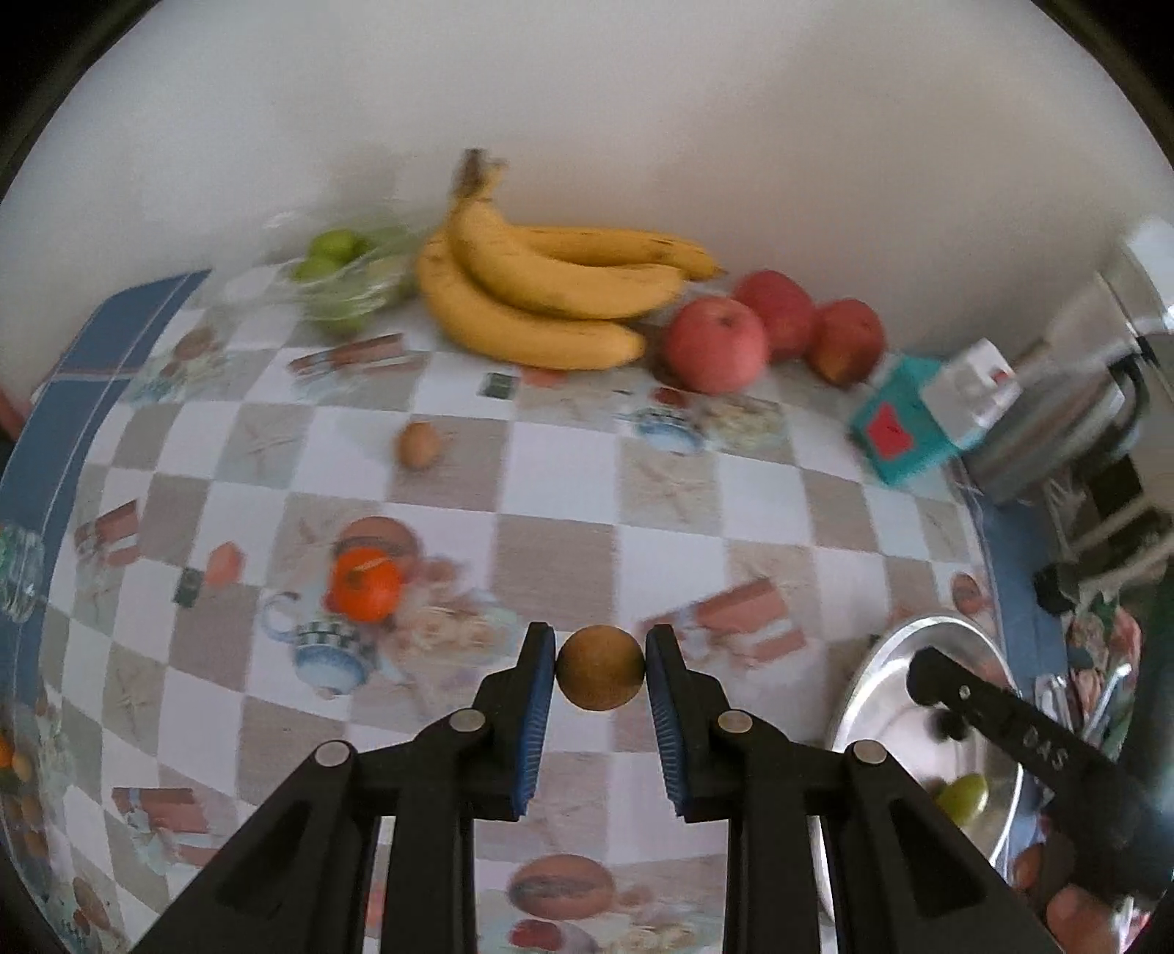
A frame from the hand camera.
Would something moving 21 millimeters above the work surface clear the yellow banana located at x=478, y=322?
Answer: no
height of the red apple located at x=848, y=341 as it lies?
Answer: It stands 63 millimeters high.
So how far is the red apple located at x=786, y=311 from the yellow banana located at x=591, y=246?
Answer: About 159 millimeters apart.
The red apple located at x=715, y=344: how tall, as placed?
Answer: Its top is 56 millimeters up.
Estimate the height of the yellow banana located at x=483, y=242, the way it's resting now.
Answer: It's 83 millimeters tall.
